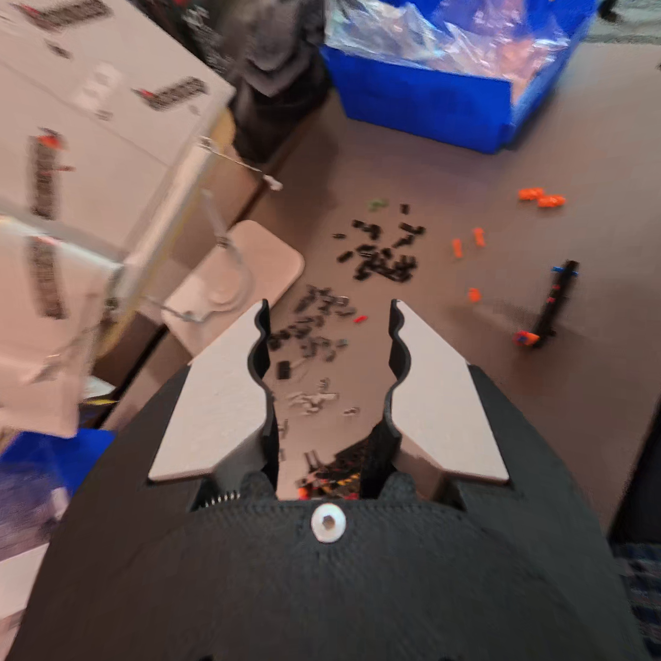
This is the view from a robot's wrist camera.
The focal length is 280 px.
**What distance separates the spot at pixel (405, 275) from the camera?**
Approximately 371 millimeters.

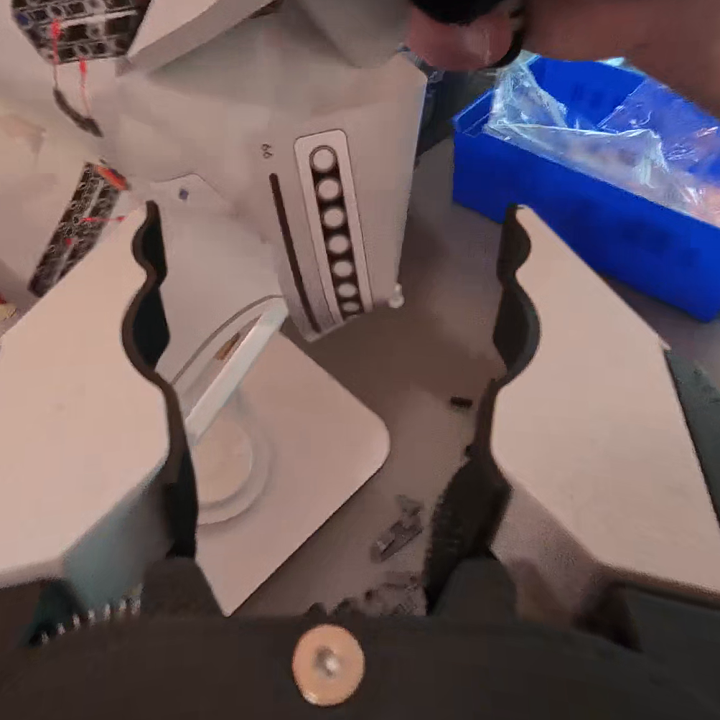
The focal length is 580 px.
**What distance separates the spot at pixel (279, 591) from the camera?**
Approximately 389 millimeters.

